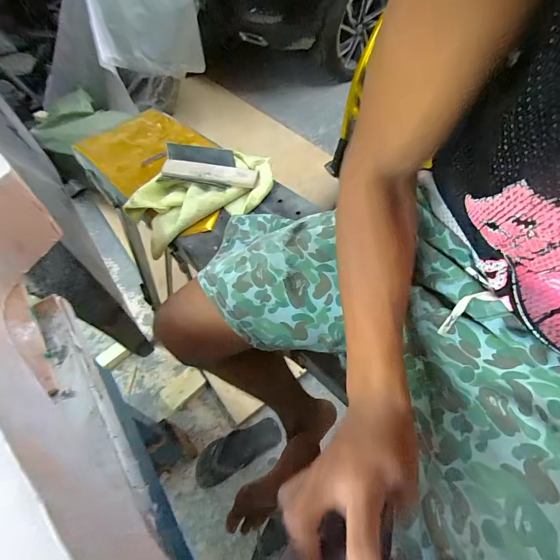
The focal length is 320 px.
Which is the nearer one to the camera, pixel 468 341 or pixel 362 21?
pixel 468 341

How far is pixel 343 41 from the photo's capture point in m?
2.194

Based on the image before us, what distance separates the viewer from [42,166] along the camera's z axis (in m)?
1.363

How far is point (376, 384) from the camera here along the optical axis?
289mm

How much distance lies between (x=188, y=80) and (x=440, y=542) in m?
2.507

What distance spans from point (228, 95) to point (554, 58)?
2.413m

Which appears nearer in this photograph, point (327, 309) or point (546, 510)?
point (546, 510)

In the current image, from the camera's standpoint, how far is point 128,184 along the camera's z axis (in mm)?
717

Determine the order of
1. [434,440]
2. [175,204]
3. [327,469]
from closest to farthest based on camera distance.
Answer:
[327,469]
[434,440]
[175,204]

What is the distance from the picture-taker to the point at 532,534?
10.31 inches

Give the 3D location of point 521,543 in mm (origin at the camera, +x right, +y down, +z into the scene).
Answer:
(196, 214, 263)

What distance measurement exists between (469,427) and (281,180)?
1.574m

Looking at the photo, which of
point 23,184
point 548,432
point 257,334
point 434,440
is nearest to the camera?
point 548,432

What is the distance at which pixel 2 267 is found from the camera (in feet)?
1.541

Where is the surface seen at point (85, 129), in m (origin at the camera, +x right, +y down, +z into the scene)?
(-1.099, -0.847, 1.826)

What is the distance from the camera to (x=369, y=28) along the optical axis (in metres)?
2.212

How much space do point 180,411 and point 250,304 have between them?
0.848 metres

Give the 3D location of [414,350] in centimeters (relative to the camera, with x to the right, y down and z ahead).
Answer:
(15.4, 8.0, 37.1)

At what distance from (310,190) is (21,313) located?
152.3 centimetres

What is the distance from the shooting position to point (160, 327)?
45.1cm

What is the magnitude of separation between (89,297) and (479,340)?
912 millimetres

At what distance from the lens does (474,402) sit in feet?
1.074

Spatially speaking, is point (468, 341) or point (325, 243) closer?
point (468, 341)
